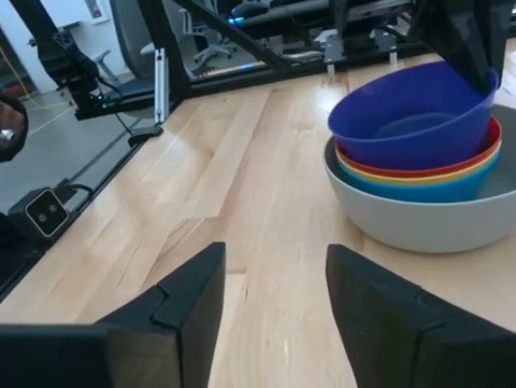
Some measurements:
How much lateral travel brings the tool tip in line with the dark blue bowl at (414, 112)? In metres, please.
right 0.134 m
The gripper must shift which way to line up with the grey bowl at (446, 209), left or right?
right
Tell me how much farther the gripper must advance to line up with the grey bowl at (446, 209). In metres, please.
0.106 m
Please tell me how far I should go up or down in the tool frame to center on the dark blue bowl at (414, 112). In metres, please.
up 0.017 m
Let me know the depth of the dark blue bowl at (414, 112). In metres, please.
0.305 m
